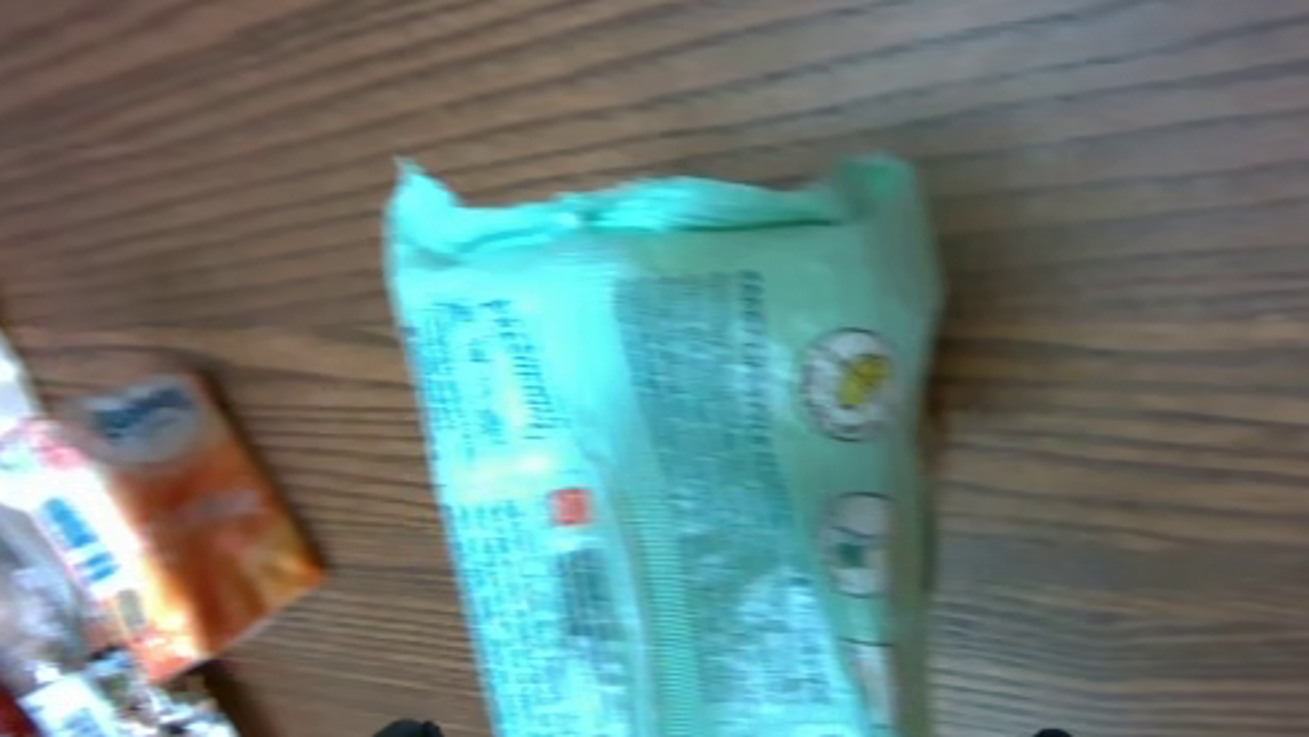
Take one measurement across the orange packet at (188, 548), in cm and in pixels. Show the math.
Physical span ≈ 7.5 cm
Opposite edges: (96, 396), (243, 637)
Span in pixels = √((243 - 96)² + (637 - 396)²) = 282 px
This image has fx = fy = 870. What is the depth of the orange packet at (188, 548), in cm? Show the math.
Distance = focal length × physical span / span in pixels = 870 × 7.5 / 282 = 23.1 cm
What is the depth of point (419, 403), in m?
0.24
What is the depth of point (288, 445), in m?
0.26
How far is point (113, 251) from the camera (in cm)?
25.6
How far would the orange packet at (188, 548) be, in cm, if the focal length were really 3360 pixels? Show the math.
Distance = focal length × physical span / span in pixels = 3360 × 7.5 / 282 = 89.4 cm
